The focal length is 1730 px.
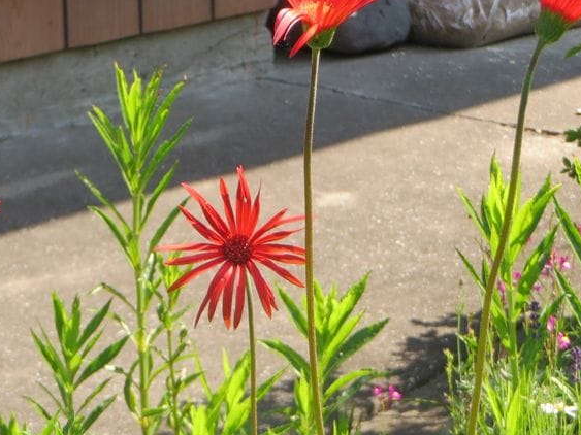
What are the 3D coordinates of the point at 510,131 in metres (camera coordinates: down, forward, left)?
(-0.30, 6.12, -0.77)

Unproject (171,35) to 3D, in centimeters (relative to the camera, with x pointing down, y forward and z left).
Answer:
(-68, 646, 44)

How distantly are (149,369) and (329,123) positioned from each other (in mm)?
3459

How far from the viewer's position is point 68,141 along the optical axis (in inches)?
237

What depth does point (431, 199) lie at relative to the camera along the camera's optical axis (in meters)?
5.40

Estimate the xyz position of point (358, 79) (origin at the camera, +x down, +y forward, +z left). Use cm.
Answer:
(-54, 675, -26)

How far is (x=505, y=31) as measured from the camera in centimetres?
749

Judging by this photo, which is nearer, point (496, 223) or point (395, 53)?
point (496, 223)

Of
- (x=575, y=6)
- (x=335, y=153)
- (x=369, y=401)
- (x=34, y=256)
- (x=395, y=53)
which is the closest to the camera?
(x=575, y=6)

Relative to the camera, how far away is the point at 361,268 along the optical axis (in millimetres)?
4842

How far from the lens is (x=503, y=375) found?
121 inches

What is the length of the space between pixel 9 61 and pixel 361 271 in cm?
178

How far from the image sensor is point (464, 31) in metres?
7.29

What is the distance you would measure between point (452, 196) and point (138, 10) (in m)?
1.51

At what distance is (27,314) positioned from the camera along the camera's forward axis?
4.51 meters

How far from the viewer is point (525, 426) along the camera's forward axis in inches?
112

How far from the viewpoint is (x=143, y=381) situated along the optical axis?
270 cm

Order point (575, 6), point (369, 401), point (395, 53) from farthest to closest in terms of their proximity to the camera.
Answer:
point (395, 53) > point (369, 401) > point (575, 6)

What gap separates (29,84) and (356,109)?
3.93 ft

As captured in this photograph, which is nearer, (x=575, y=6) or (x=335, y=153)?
(x=575, y=6)

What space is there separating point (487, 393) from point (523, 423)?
0.97ft

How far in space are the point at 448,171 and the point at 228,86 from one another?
128cm
